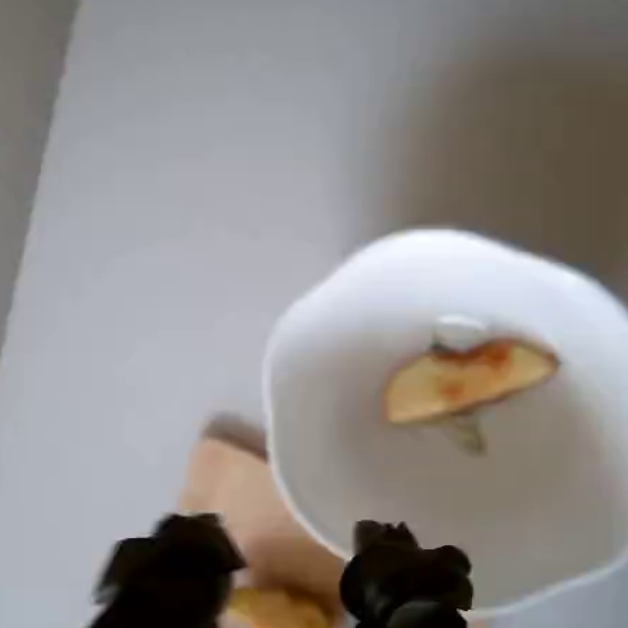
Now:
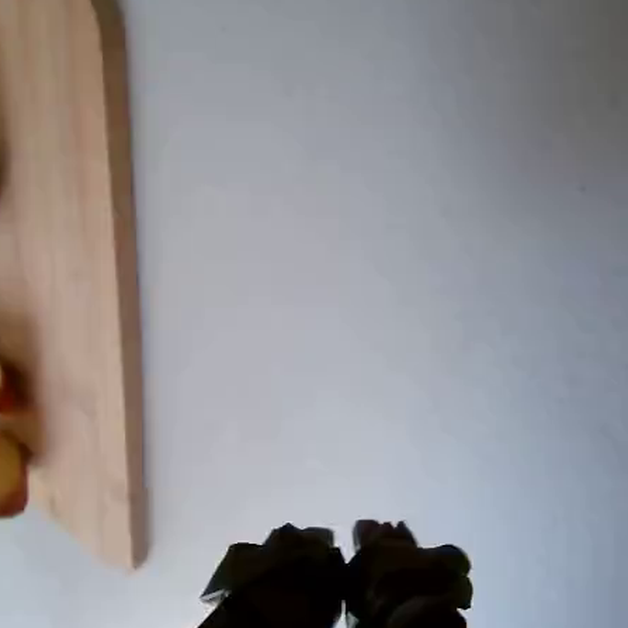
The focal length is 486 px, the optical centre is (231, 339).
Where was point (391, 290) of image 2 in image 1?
out of view
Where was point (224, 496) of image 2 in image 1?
out of view
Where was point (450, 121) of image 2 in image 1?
out of view
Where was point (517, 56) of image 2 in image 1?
out of view
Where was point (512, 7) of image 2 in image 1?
out of view
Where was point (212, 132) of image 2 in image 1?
[578, 625]
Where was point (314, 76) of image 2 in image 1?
out of view
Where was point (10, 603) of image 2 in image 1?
out of view
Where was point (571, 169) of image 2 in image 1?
out of view
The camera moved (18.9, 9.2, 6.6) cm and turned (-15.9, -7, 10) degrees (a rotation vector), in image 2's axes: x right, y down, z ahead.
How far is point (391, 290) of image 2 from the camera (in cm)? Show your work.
Same point in image 1: out of view, so can't triangulate
Depth by eye ≈ 12.5 cm
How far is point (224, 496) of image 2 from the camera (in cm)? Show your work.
Same point in image 1: out of view, so can't triangulate
Depth by eye ≈ 19.2 cm
